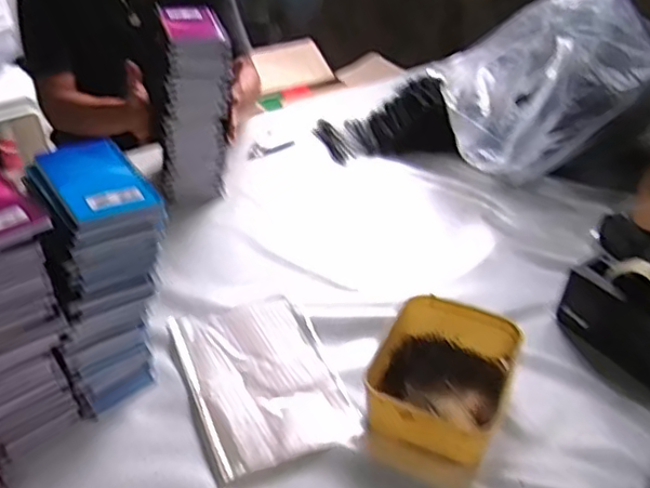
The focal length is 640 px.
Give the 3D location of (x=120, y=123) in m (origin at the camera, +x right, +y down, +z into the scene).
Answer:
(-0.400, -0.235, 1.266)

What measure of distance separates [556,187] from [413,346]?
613 mm

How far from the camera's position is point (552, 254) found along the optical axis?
3.534ft

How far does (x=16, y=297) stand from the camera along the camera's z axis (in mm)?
604

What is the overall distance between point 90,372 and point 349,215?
1.881ft

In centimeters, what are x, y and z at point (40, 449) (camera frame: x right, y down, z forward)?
(-31.7, 22.9, 72.5)

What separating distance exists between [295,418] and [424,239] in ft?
1.58

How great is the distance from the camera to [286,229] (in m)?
1.16

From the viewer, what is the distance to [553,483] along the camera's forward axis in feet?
2.42

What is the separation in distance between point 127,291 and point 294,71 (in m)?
1.46

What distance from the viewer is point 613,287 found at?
0.87m

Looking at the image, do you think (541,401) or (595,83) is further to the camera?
(595,83)

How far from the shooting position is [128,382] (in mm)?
808

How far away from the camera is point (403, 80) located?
1432 millimetres

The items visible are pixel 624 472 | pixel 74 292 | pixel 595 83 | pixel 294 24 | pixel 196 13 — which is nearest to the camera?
pixel 74 292

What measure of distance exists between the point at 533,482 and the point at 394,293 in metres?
0.39

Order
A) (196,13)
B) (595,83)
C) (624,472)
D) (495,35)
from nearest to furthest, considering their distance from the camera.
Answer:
(624,472), (196,13), (595,83), (495,35)

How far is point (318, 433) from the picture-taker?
0.76 m

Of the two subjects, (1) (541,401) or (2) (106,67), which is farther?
(2) (106,67)

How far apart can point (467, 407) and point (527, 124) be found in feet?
1.89

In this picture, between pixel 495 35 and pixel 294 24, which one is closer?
pixel 495 35

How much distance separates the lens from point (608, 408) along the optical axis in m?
0.81

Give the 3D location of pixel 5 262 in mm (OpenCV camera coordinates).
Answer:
(-284, 16, 577)
